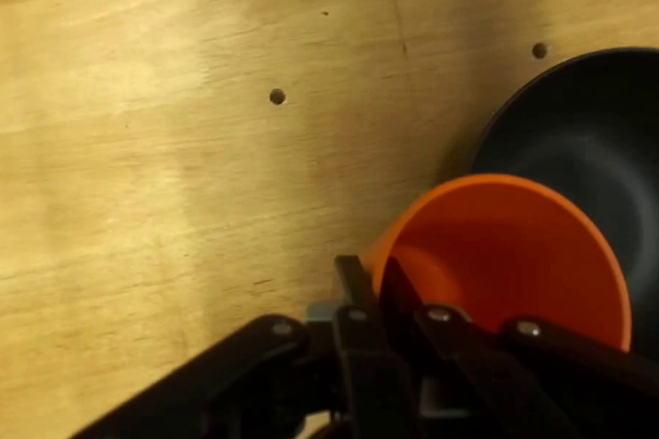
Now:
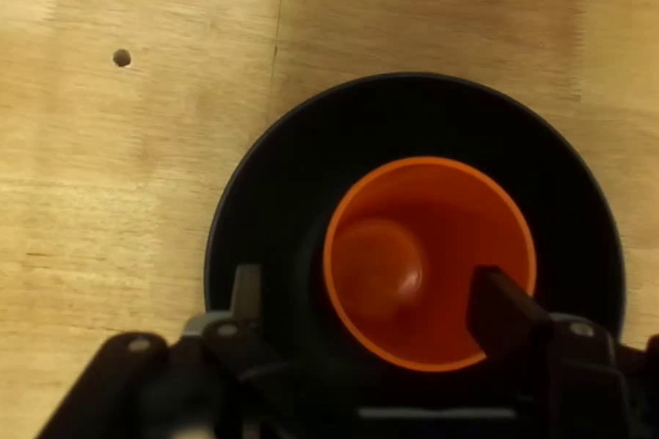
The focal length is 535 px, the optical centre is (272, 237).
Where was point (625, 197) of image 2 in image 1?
out of view
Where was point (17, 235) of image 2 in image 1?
[240, 271]
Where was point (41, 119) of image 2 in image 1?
[228, 169]
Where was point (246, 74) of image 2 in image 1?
[385, 78]
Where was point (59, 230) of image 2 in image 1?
[272, 257]
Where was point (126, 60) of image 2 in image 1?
[281, 97]
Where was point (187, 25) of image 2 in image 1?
[323, 51]
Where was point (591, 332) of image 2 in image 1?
on the gripper
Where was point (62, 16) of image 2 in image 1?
[216, 76]
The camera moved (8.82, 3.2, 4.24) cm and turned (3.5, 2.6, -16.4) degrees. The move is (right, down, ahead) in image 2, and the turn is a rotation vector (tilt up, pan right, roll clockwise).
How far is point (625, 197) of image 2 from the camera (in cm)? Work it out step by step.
Same point in image 1: out of view, so can't triangulate
Estimated depth ≈ 29.0 cm
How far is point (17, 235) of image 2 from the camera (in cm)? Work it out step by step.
Same point in image 1: (240, 271)
Lens distortion: small
With the camera's turn undone = (240, 271) rotated by (-3.5, -2.6, 16.4) degrees = (203, 290)
Shift in x = 203 − 17 = 186 px
Pixels from centre = 203 − 272 = -69 px
Depth = (focal length × move right − pixels from centre × move ahead) ÷ shift = (535 × 8.82 − (-69) × 4.24) ÷ 186 = (4718.7 − (-292.56)) ÷ 186 = 5011.26 ÷ 186 = 26.9 cm
